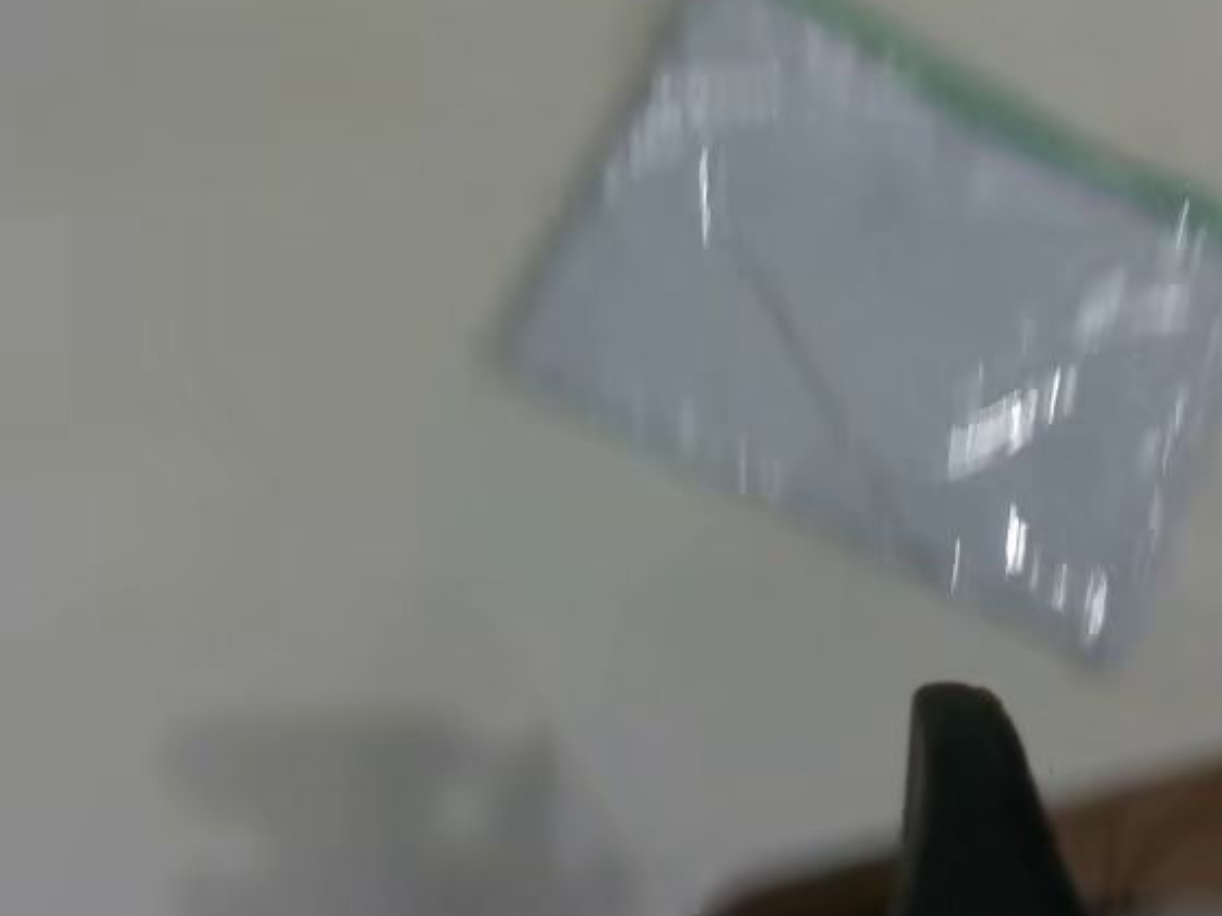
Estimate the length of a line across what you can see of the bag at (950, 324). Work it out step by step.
Physical size ≈ 32.1 cm
Edges: (594, 142), (1199, 451)
Size in pixels = √((1199 - 594)² + (451 - 142)²) = 679 px
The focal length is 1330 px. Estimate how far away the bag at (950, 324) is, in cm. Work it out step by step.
Distance = focal length · physical size / size in pixels = 1330 · 32.1 / 679 = 62.9 cm
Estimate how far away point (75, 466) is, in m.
0.54
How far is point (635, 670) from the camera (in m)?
0.57
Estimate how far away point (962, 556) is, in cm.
61.0
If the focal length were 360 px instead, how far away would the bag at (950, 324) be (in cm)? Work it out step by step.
Distance = focal length · physical size / size in pixels = 360 · 32.1 / 679 = 17.0 cm
